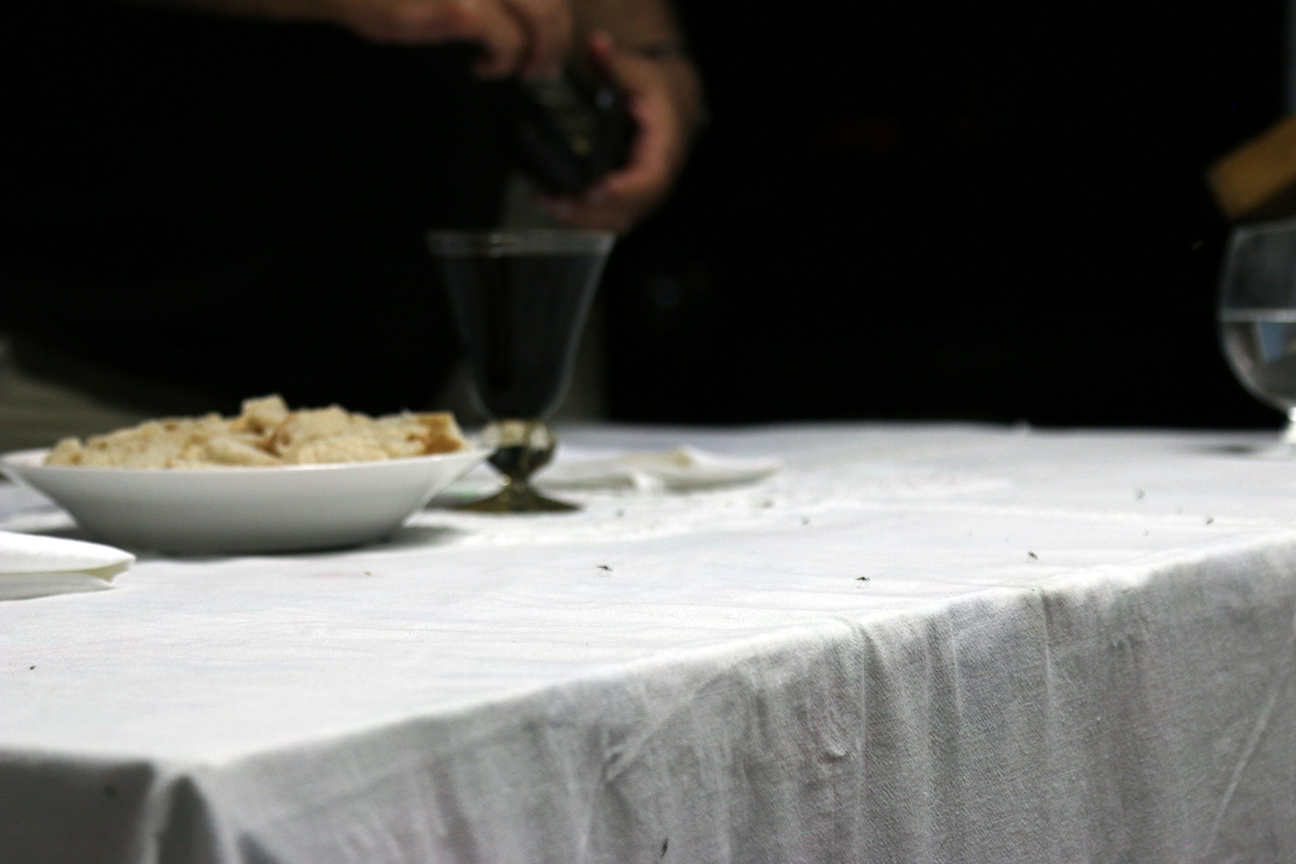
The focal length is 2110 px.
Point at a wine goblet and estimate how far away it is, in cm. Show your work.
Location: (521, 338)
Edges: (516, 512), (521, 229)
Apparent size = √((521 - 516)² + (512 - 229)²) = 283 px
Real size ≈ 13.3 cm
Distance from the camera = focal length × real size / apparent size = 2110 × 13.3 / 283 = 99.2 cm
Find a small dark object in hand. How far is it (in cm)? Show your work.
Location: (569, 130)
Edges: (508, 121), (633, 139)
Apparent size = √((633 - 508)² + (139 - 121)²) = 126 px
Real size ≈ 8.3 cm
Distance from the camera = focal length × real size / apparent size = 2110 × 8.3 / 126 = 139.0 cm
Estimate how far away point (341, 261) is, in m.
1.939
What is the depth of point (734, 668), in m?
0.668
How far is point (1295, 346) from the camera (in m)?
1.145
